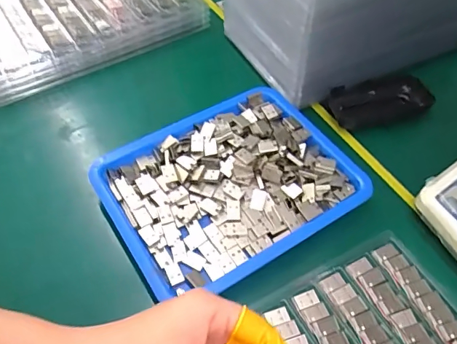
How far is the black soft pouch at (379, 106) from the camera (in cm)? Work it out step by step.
Endpoints: (330, 112), (429, 90)
Actual size ≈ 11.3 cm
Size in pixels = √((429 - 330)² + (112 - 90)²) = 101 px
Focal length ≈ 430 px
Distance = focal length · actual size / size in pixels = 430 · 11.3 / 101 = 48.1 cm
